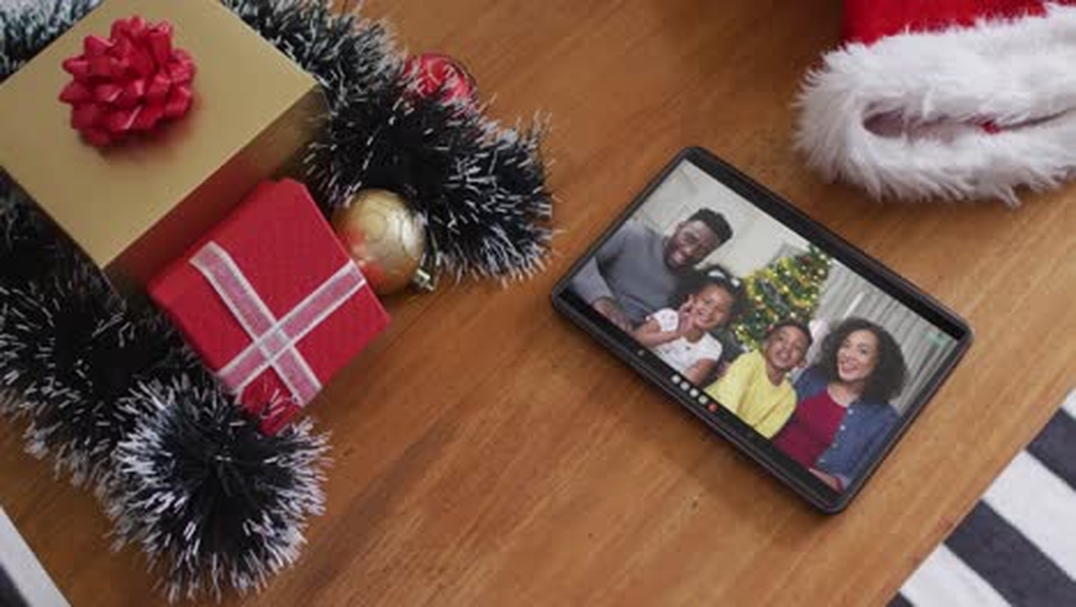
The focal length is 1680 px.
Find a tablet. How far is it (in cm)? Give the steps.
Position in the image: (764, 327)
Endpoints: (608, 231), (911, 419)
Apparent size = √((911 - 608)² + (419 - 231)²) = 357 px
True size ≈ 24.1 cm
Depth = focal length × true size / apparent size = 1680 × 24.1 / 357 = 113.4 cm
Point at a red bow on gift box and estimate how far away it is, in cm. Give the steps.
Position in the image: (127, 81)
Endpoints: (72, 120), (180, 49)
Apparent size = √((180 - 72)² + (120 - 49)²) = 129 px
True size ≈ 8.1 cm
Depth = focal length × true size / apparent size = 1680 × 8.1 / 129 = 105.5 cm
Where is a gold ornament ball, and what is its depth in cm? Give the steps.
Position in the image: (382, 237)
Endpoints: (359, 191), (405, 286)
Apparent size = √((405 - 359)² + (286 - 191)²) = 106 px
True size ≈ 7.0 cm
Depth = focal length × true size / apparent size = 1680 × 7.0 / 106 = 110.9 cm
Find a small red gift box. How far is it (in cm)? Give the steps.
Position in the image: (272, 302)
Endpoints: (247, 198), (297, 410)
Apparent size = √((297 - 247)² + (410 - 198)²) = 218 px
True size ≈ 14.0 cm
Depth = focal length × true size / apparent size = 1680 × 14.0 / 218 = 107.9 cm
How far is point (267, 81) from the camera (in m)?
1.081
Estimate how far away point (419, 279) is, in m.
1.147
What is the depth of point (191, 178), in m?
1.058
